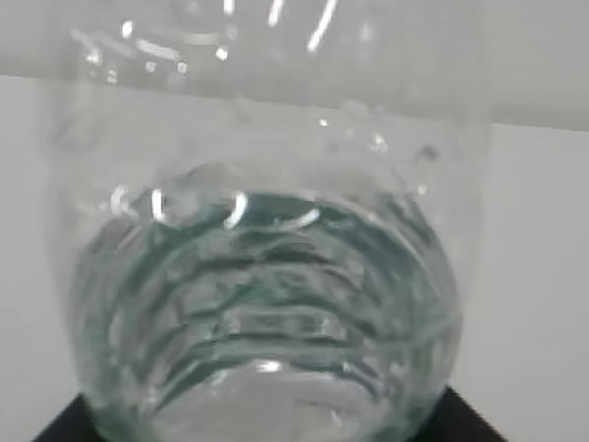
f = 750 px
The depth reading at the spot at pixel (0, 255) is 34 centimetres.
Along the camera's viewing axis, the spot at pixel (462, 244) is 34 centimetres out.
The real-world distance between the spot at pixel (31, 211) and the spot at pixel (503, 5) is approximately 27 centimetres.
